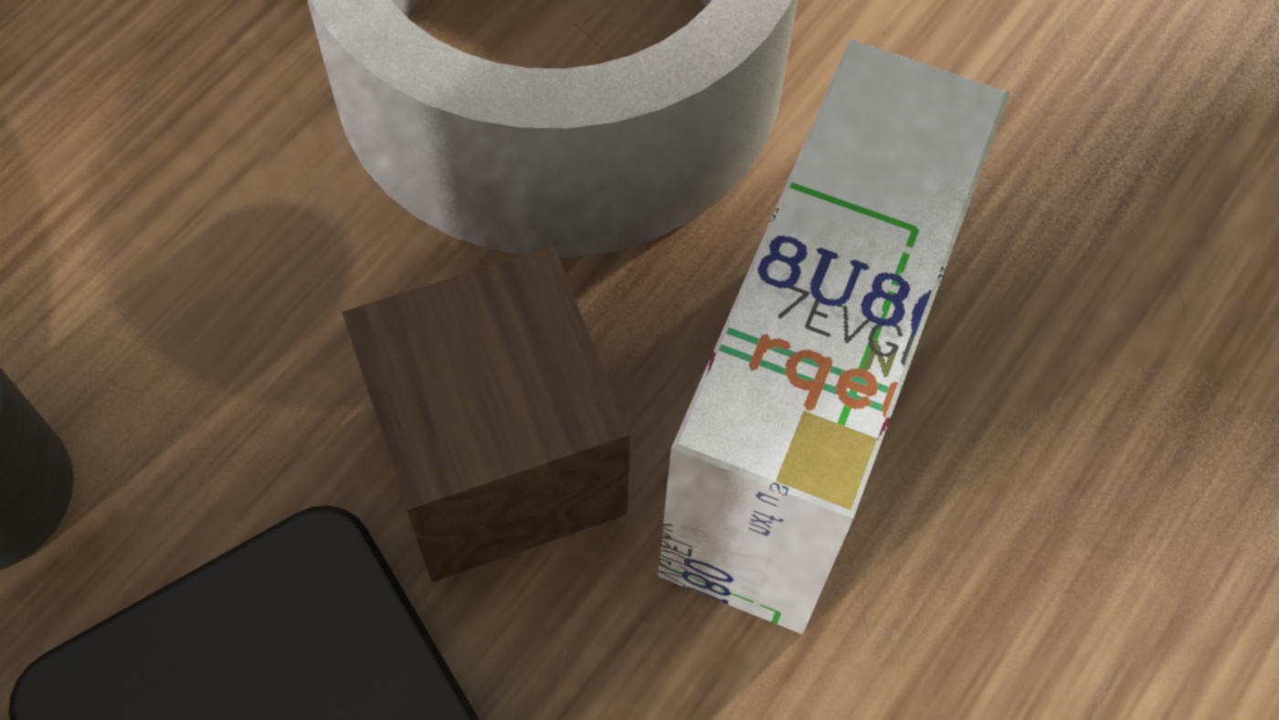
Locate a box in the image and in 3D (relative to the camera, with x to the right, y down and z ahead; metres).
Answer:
(823, 334), at (0.030, -0.004, 0.239)

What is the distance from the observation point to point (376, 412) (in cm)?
25.9

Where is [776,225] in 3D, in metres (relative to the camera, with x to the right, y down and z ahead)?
(0.023, -0.022, 0.248)

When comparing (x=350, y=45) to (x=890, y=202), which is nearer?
(x=890, y=202)

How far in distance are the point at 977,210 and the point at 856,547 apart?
0.084m

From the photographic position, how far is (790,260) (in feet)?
0.803

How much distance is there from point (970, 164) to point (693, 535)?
80 mm

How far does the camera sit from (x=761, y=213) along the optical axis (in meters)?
0.326

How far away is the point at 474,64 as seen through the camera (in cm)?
28.3

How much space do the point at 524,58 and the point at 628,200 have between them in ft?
0.192

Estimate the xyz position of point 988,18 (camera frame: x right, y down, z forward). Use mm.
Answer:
(82, -80, 351)

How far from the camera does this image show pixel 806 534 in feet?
0.786

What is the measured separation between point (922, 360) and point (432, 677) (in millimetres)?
120

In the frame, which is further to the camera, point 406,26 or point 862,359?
point 406,26

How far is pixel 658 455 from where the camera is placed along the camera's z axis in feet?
0.986

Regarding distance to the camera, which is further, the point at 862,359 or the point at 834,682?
the point at 834,682

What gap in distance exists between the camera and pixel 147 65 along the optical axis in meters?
0.340

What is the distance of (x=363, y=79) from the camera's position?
28.8 cm
